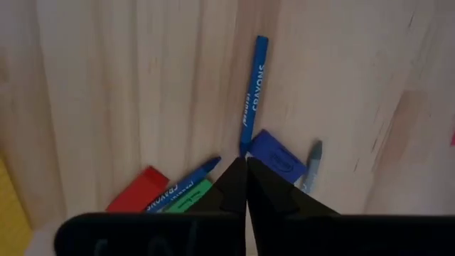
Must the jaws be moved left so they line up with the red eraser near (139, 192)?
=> Yes
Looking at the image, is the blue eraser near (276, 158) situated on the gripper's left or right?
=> Right
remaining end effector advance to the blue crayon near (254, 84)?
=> 6 centimetres
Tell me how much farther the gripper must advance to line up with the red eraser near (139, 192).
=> 5 centimetres
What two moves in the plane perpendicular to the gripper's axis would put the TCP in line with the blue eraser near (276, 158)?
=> Right: 3 centimetres, then down: 3 centimetres
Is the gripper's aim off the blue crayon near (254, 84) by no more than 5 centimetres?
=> Yes
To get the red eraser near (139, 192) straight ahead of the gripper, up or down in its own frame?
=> Down
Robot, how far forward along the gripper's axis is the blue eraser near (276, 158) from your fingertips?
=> 7 centimetres
